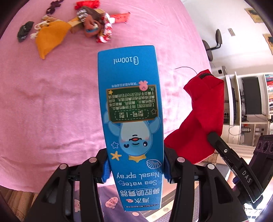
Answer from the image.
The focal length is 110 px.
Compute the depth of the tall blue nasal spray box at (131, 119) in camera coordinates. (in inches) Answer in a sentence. From the lens, the tall blue nasal spray box at (131, 119) is about 3.0 in away.
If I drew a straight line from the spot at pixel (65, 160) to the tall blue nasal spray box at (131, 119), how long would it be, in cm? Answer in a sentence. Taking depth into account, the spot at pixel (65, 160) and the tall blue nasal spray box at (131, 119) are 24.2 cm apart.
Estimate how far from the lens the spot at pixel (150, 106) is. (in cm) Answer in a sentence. The z-distance from the camera to the spot at pixel (150, 106) is 7.6 cm.
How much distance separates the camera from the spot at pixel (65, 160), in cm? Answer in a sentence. The z-distance from the camera to the spot at pixel (65, 160) is 20.0 cm.
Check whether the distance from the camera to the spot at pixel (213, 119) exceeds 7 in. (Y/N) N
